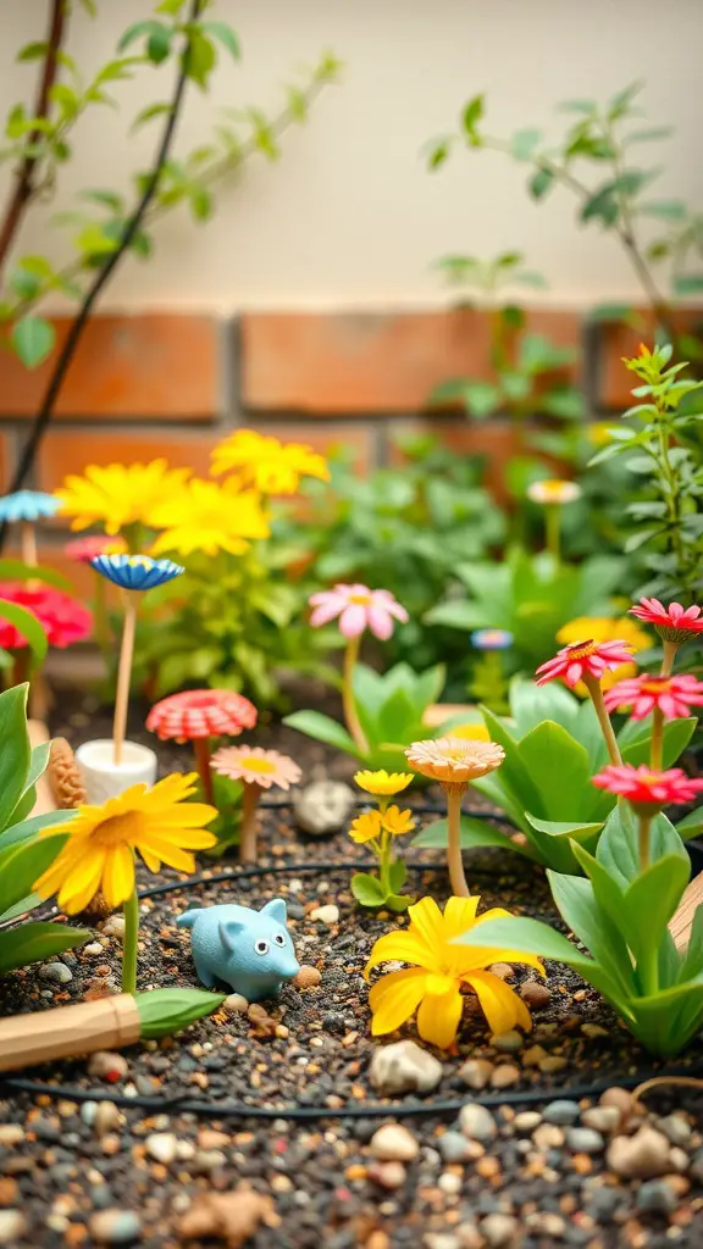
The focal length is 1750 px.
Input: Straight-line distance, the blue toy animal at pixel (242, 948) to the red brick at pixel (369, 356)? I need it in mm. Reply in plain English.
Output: As the crow flies, the blue toy animal at pixel (242, 948) to the red brick at pixel (369, 356) is 495mm.
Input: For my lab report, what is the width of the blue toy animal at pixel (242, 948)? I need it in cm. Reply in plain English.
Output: The span of the blue toy animal at pixel (242, 948) from edge to edge is 5cm.
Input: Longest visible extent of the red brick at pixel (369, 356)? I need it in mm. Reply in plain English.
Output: The object referred to as the red brick at pixel (369, 356) is roughly 209mm long.
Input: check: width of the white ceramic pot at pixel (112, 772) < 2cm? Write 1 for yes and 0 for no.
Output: 0
